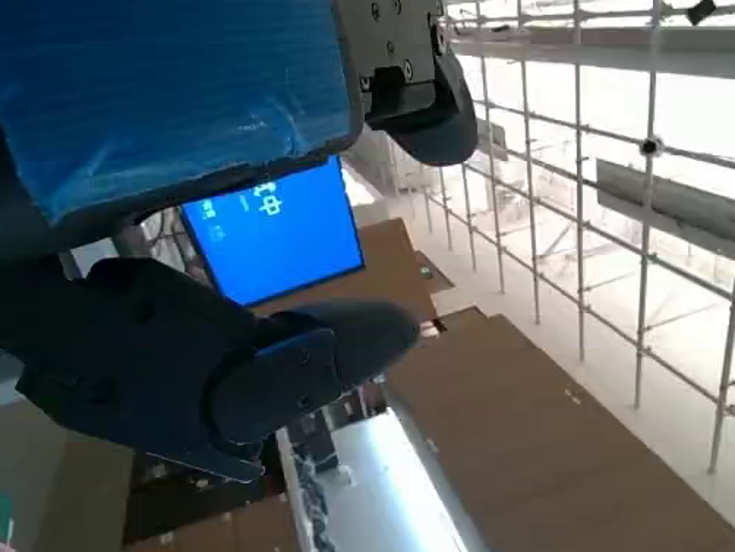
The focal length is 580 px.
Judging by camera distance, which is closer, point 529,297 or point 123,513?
point 123,513

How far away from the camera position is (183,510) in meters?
2.73

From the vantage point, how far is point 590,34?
10.327 ft

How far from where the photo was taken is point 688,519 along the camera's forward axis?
2.35 m

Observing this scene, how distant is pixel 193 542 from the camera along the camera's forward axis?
2.54 m

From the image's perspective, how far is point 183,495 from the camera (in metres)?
2.83

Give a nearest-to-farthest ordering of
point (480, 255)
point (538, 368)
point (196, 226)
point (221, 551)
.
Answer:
point (196, 226) → point (221, 551) → point (538, 368) → point (480, 255)

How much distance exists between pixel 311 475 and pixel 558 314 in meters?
2.06

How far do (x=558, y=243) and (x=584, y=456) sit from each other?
5.443ft

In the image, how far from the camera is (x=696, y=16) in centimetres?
245.4

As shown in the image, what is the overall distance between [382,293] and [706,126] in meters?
1.84

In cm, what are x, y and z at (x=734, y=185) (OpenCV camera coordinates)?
(166.6, -41.2, 261.6)

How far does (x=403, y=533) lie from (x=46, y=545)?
1530mm

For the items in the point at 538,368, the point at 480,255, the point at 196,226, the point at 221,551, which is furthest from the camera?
the point at 480,255

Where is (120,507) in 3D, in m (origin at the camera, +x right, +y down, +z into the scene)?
(-1.203, 1.128, 2.722)

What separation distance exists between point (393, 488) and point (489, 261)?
2283 millimetres

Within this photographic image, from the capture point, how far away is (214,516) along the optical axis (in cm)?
267.3

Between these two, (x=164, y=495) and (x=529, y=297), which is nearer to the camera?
(x=164, y=495)

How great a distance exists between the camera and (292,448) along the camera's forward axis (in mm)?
3247

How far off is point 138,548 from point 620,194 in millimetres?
3114

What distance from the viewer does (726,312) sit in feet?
9.46

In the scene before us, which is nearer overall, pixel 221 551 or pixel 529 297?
pixel 221 551

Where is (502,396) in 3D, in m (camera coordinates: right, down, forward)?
(0.769, 0.683, 3.233)
